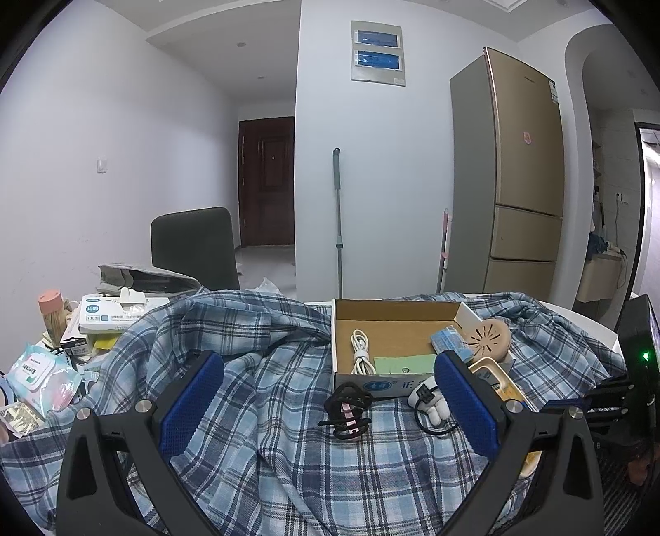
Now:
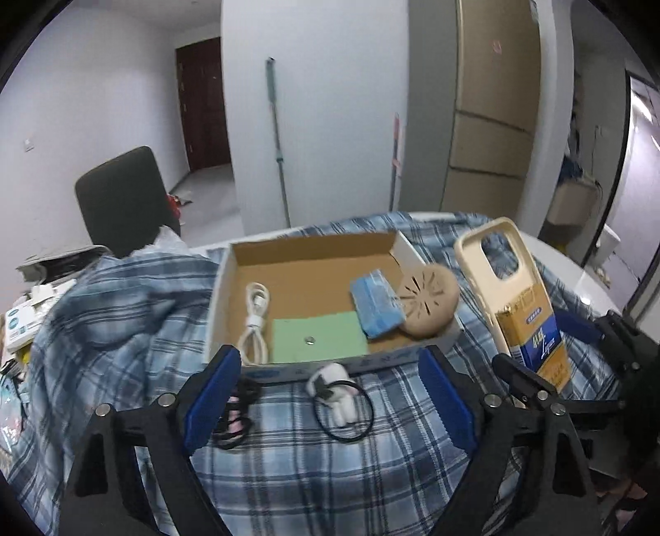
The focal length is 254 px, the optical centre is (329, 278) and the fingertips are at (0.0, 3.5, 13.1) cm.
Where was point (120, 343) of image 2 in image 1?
[233, 356]
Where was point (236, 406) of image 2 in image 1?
[352, 411]
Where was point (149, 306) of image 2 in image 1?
[269, 331]
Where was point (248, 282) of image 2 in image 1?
[350, 329]
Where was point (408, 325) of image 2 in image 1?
[476, 361]
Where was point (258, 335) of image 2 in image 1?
[368, 362]
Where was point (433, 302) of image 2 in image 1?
[493, 343]
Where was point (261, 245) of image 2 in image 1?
[357, 303]
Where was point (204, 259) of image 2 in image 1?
[311, 308]
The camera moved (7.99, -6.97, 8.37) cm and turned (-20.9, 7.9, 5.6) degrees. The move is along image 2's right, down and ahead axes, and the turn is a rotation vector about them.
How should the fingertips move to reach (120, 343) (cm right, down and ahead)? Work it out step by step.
Match in image 1: (233, 356)
Lens distortion: too large to triangulate
Depth by eye ≈ 21.0 cm
Right of the camera ≈ -24.1 cm
Down from the camera ≈ 7.5 cm
From the fingertips = (right, down, depth) - fingertips = (-24.1, 7.5, 21.0) - (0.0, 3.5, 13.1) = (-24.1, 4.0, 7.9) cm
Is that point where the fingertips would close? no
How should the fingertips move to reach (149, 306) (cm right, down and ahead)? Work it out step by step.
Match in image 1: (269, 331)
Lens distortion: too large to triangulate
Depth by eye ≈ 23.1 cm
Right of the camera ≈ -20.3 cm
Down from the camera ≈ 3.2 cm
From the fingertips = (right, down, depth) - fingertips = (-20.3, 3.2, 23.1) - (0.0, 3.5, 13.1) = (-20.3, -0.3, 10.0) cm
Is that point where the fingertips would close? no
